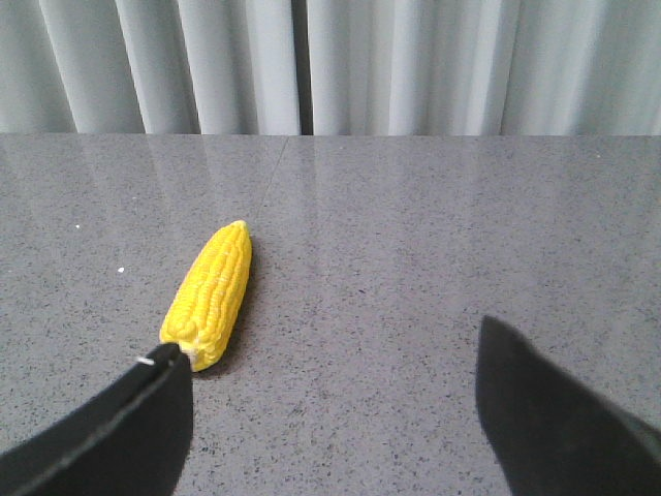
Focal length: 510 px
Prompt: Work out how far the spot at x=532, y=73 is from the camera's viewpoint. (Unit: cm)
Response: 70.2 cm

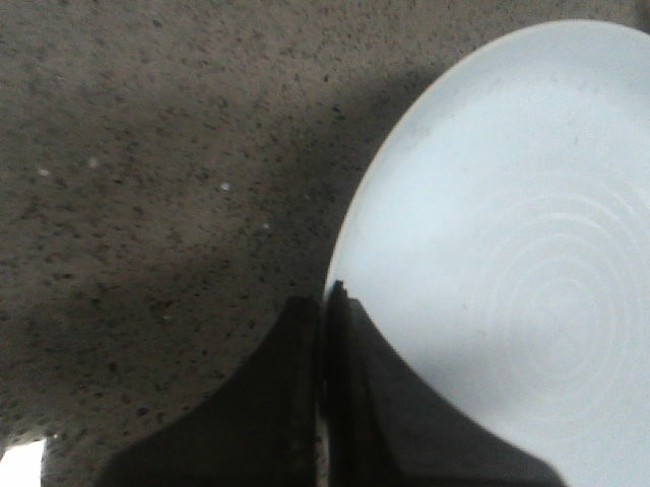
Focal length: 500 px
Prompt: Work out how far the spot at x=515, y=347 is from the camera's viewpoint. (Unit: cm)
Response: 17.1 cm

